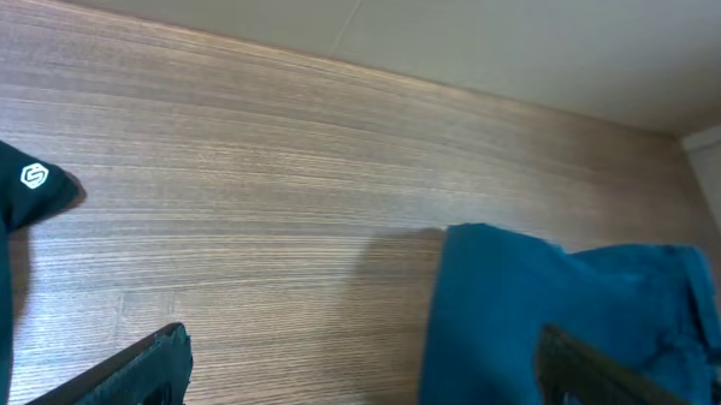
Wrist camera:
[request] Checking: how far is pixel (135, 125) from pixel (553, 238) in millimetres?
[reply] Somewhere around 521 millimeters.
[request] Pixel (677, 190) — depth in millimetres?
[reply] It's roughly 711 millimeters from the lens.
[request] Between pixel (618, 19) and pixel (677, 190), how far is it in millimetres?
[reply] Somewhere around 420 millimeters.
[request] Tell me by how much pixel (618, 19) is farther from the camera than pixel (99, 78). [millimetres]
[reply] 95 millimeters more distance.
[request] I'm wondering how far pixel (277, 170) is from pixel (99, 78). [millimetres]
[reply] Approximately 186 millimeters.
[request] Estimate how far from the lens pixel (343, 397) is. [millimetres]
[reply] Close to 352 millimeters.
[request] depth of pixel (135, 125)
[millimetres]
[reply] Approximately 369 millimeters.
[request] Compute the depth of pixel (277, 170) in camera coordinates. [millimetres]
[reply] Roughly 409 millimeters.
